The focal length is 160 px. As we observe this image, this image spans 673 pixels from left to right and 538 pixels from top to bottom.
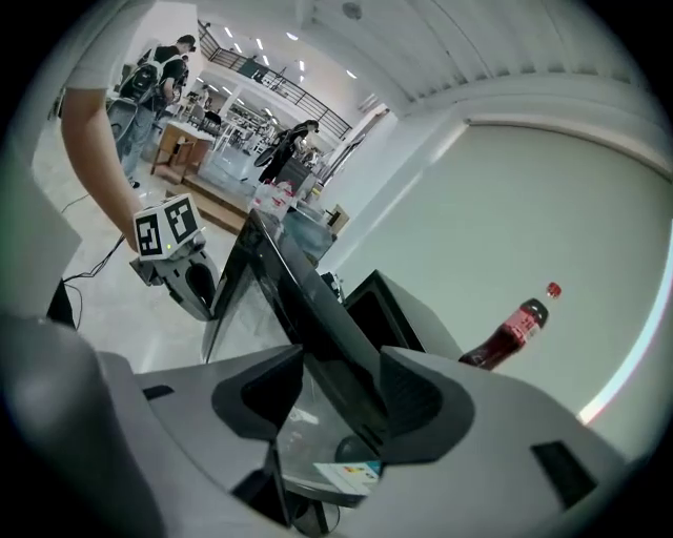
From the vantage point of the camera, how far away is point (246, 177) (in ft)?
8.70

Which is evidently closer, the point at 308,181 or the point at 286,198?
the point at 286,198

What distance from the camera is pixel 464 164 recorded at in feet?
2.93

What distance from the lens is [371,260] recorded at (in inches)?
51.41

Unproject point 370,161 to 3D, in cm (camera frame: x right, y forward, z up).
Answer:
(37.8, 179.5, 138.8)

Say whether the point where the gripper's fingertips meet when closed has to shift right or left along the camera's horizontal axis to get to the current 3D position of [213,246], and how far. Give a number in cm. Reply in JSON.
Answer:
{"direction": "left", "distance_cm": 129.7}

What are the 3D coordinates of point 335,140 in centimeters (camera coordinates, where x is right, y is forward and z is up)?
(-20.2, 508.1, 492.4)

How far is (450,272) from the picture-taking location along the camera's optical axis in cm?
74.4

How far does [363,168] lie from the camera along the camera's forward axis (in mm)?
1864

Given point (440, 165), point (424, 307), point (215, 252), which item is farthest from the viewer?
point (215, 252)

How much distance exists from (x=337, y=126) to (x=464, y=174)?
20.487 feet

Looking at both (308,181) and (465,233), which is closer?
(465,233)

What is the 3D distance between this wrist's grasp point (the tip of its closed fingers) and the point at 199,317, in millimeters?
237

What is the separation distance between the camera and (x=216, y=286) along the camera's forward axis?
0.25 m

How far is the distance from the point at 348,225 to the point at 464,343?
124.7cm

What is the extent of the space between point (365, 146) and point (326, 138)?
13.250 ft

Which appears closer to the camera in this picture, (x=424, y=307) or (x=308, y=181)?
(x=424, y=307)

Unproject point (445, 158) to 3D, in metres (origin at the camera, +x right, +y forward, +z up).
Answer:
(0.912, 1.075, 0.975)

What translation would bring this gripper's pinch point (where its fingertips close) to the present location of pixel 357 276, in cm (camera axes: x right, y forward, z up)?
(14.2, 124.4, -1.4)

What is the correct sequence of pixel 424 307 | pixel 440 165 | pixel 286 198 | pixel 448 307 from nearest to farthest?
pixel 424 307, pixel 448 307, pixel 440 165, pixel 286 198

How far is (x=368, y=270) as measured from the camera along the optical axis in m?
1.28

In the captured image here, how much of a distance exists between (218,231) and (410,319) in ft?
6.79

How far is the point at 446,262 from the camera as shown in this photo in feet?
2.58

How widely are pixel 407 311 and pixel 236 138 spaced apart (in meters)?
6.02

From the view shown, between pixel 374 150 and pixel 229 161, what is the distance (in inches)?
119.63

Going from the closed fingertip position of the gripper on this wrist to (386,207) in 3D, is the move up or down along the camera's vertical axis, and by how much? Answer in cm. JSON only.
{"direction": "up", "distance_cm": 62.3}

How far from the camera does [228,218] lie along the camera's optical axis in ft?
5.58
